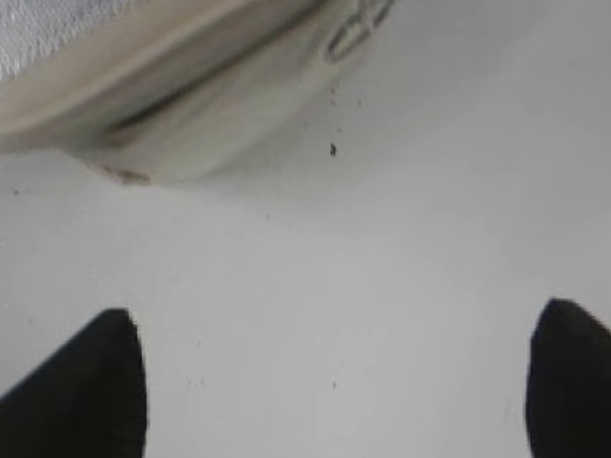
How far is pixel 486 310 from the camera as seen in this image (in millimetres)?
330

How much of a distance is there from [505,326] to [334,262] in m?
0.077

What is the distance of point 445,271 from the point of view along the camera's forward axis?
33.1 centimetres

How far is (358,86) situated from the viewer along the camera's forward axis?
0.335 metres

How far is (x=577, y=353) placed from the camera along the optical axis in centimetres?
9.9

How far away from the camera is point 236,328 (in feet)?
1.092

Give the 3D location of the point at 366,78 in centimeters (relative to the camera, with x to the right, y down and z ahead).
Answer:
(2.6, -6.5, 33.5)

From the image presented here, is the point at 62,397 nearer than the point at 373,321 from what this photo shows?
Yes

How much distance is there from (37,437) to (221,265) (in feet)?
0.815

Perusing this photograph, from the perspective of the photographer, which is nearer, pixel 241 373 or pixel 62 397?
pixel 62 397

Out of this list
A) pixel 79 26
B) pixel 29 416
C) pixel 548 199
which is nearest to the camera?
pixel 29 416

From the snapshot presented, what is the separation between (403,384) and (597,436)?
0.785 ft

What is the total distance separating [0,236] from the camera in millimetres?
338

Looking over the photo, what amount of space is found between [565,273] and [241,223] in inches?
5.44

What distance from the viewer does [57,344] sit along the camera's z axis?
0.335m

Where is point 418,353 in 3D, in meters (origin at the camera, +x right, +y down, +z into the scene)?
(0.047, 0.052, 0.330)

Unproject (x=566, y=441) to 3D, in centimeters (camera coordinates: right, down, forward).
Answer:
(3.5, 2.8, 10.4)

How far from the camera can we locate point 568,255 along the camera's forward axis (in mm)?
329

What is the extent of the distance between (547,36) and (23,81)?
22.3 centimetres

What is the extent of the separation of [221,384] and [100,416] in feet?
0.765

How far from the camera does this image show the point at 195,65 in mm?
222

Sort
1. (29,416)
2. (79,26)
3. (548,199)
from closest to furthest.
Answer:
(29,416) → (79,26) → (548,199)

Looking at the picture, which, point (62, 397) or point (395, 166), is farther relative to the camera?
point (395, 166)
